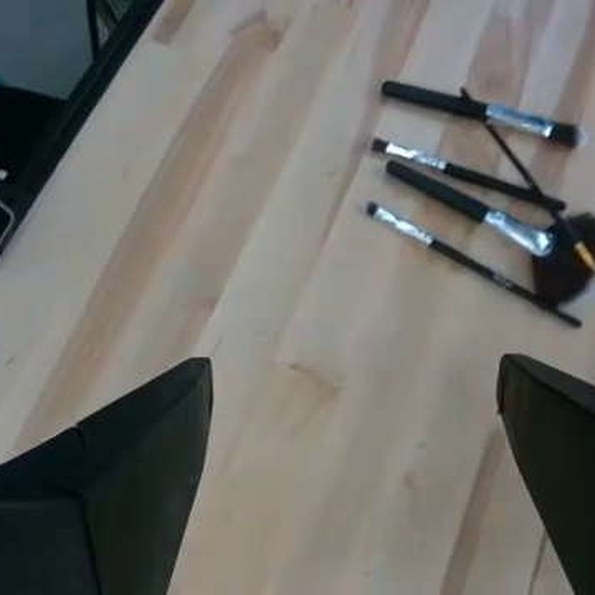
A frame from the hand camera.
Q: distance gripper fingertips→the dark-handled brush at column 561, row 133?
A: around 328 mm
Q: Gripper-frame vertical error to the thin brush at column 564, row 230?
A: down: 26 mm
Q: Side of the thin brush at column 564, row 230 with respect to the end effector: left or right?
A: right
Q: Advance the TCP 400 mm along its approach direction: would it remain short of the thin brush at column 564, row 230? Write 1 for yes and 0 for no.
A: 0
